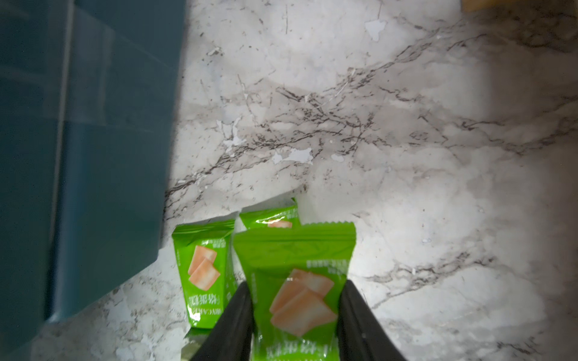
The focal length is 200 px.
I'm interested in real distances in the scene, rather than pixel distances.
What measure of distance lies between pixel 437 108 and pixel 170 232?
0.235 m

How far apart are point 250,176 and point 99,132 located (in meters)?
0.093

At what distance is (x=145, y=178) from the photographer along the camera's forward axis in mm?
136

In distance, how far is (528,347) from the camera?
161mm

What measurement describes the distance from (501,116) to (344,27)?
5.32 inches

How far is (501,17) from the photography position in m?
0.150

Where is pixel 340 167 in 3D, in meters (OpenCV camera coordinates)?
(0.040, -0.009, 0.162)

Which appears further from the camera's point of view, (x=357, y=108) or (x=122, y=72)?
(x=357, y=108)

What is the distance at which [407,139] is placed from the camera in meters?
0.158

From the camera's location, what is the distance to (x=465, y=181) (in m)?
0.157

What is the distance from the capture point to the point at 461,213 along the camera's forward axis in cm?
15.9

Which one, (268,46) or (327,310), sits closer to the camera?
(327,310)

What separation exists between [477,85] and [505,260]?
13.0 cm

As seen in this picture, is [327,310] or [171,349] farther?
[171,349]

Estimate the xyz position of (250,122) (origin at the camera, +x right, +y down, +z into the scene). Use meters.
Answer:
(-0.033, -0.043, 0.163)

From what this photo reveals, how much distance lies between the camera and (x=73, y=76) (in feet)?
0.281

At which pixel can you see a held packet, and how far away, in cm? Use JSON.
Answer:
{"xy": [293, 250], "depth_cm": 8.1}

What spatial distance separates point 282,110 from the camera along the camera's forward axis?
162 mm
